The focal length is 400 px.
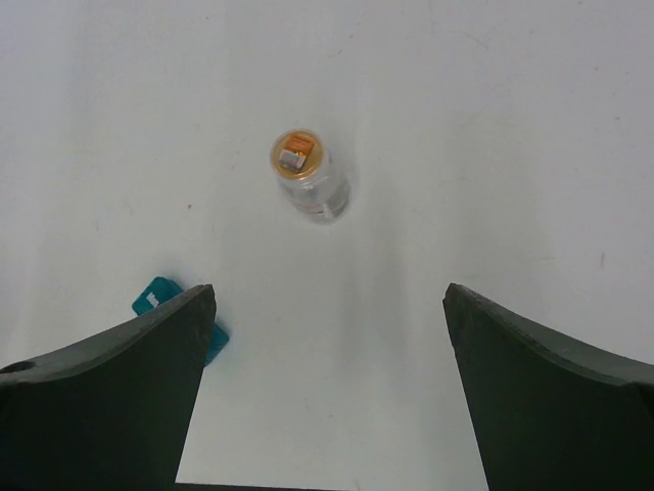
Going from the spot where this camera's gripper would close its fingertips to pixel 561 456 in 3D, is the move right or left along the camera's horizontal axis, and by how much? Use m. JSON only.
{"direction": "right", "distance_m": 0.045}

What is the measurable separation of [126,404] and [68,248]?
396 millimetres

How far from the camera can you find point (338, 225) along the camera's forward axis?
355 millimetres

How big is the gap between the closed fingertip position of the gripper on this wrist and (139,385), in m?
0.07

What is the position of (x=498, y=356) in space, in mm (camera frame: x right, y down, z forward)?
(43, 28, 103)

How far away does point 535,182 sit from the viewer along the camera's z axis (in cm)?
32.6

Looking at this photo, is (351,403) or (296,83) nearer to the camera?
(351,403)

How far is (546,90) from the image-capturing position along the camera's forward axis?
13.36 inches

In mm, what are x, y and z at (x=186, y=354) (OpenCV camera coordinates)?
(-44, 32, 121)

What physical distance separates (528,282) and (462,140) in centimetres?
13.2

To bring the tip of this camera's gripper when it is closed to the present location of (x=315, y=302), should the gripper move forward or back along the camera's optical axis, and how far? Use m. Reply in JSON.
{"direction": "forward", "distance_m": 0.195}

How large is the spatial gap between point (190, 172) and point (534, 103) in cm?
32.4

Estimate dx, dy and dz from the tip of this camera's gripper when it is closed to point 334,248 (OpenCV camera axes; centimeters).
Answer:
(0.4, -1.7, 20.1)

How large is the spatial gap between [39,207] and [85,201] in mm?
59

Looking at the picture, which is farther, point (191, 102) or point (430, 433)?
point (191, 102)

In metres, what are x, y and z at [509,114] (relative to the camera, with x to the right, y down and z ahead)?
(0.153, -0.116, 0.342)

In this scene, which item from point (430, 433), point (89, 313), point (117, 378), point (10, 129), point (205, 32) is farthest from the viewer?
point (10, 129)

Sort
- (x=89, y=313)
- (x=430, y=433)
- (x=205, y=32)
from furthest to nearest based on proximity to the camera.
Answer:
(x=205, y=32) → (x=89, y=313) → (x=430, y=433)

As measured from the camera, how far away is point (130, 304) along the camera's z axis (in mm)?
382

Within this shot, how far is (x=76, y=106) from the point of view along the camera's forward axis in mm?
447

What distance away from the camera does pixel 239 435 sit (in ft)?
1.10

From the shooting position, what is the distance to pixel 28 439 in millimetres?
60

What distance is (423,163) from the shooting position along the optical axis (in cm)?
34.9

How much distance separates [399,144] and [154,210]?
0.809 ft

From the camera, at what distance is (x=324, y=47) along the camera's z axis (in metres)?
0.39

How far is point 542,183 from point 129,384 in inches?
13.07

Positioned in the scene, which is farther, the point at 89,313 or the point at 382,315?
the point at 89,313
